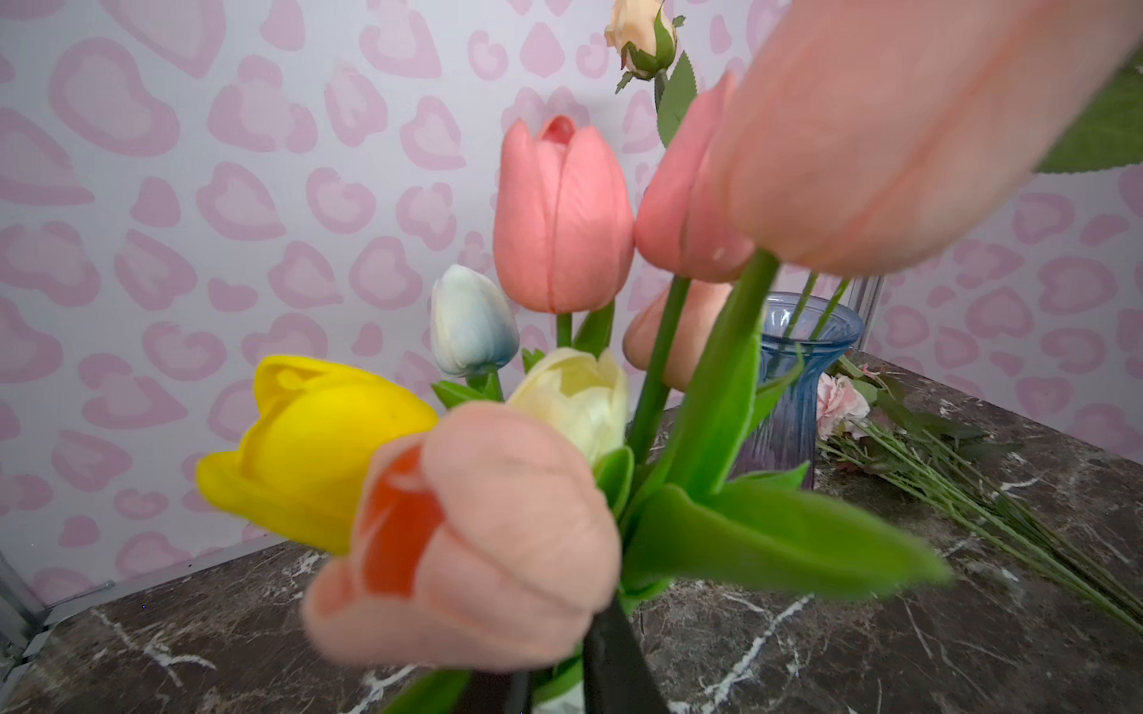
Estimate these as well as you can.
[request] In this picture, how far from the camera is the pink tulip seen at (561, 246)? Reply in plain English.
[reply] About 8.7cm.
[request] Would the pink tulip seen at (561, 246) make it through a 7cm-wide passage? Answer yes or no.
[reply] yes
